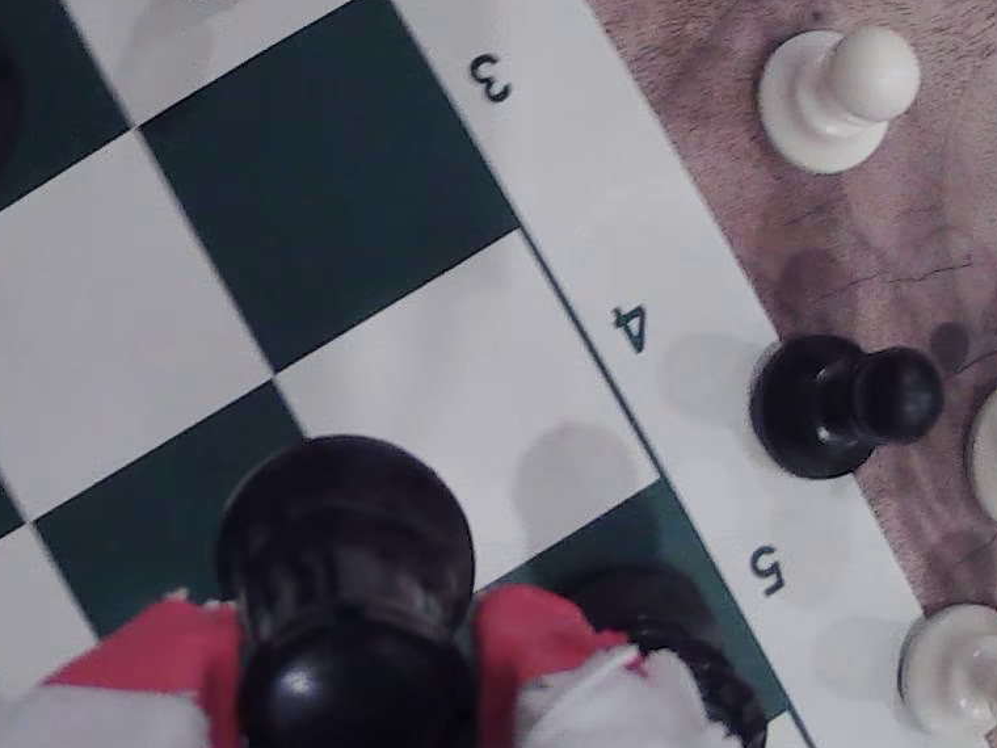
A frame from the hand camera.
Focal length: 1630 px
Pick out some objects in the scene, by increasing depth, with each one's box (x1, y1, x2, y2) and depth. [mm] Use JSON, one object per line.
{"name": "black chess pawn", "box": [750, 335, 943, 479], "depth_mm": 197}
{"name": "white chess piece", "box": [758, 26, 921, 175], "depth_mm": 199}

